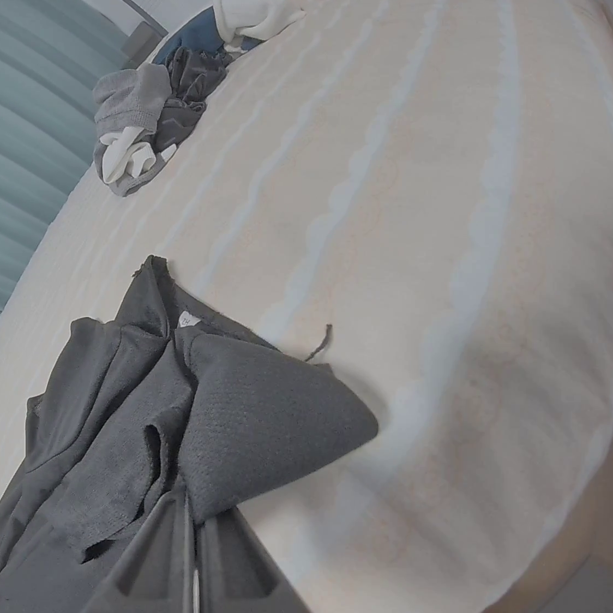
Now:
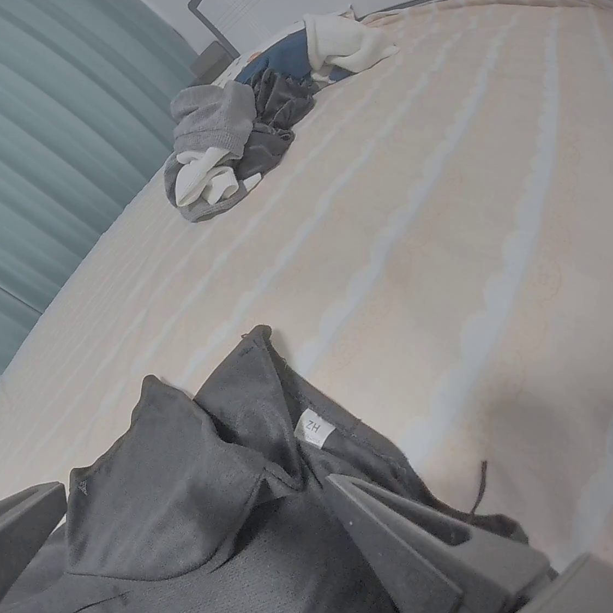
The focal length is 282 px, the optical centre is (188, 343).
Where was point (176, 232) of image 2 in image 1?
[110, 208]
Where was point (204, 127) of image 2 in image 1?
[120, 109]
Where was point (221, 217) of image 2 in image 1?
[144, 188]
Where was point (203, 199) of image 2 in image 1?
[128, 174]
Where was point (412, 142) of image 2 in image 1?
[294, 95]
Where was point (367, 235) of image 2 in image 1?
[247, 179]
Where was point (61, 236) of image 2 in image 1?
[15, 234]
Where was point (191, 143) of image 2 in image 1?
[110, 126]
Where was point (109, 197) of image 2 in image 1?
[56, 189]
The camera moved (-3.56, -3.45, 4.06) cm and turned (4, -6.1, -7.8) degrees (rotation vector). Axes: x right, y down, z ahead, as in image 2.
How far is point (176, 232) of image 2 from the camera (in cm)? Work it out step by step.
Match in image 1: (110, 208)
Lens distortion: too large to triangulate
Estimated depth: about 42.9 cm
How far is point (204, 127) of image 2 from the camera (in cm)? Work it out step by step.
Match in image 1: (120, 109)
Lens distortion: too large to triangulate
Estimated depth: about 29.1 cm
